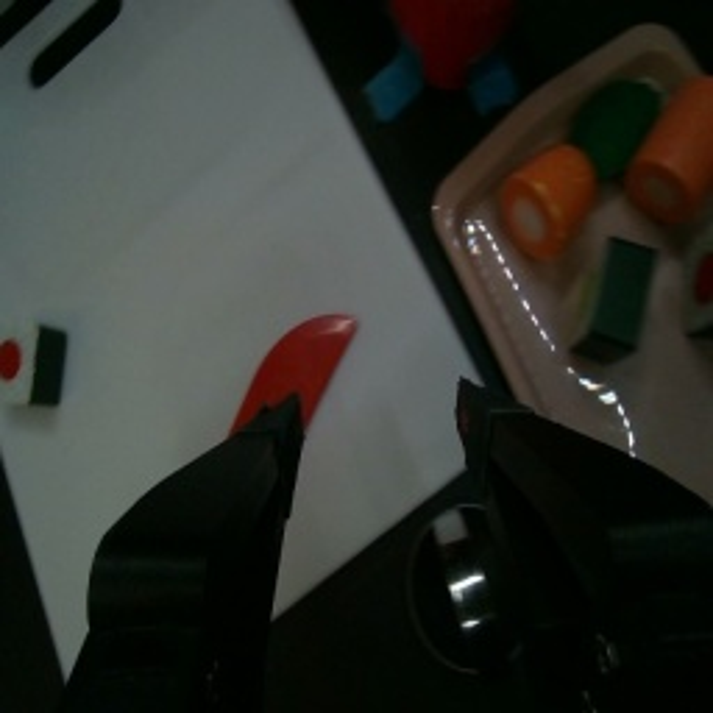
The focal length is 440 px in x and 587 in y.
- Give me the range from the camera to the point at (176, 193). Use a full sentence.
- The range from the camera to the point at (176, 193) is 27.8 cm.
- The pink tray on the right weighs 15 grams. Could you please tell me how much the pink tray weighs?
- 15 grams
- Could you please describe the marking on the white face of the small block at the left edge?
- It has a red round spot on its white face.
- What's the camera depth reading for the pink plate seen at (544, 265)? Use a full sentence.
- From the lens, the pink plate seen at (544, 265) is about 23.5 cm away.
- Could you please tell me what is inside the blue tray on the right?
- The tray is actually pinkish, and it holds orange and green toy food pieces.
- Give me the direct distance from the pink plate seen at (544, 265) to the red knife seen at (293, 369). Use a full sentence.
- The estimated distance from the red knife seen at (293, 369) to the pink plate seen at (544, 265) is 14.4 cm.
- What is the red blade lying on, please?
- A white board
- distance from camera to the red knife seen at (293, 369)? Use a full sentence.
- Looking through the camera, the red knife seen at (293, 369) is about 24.9 cm away.
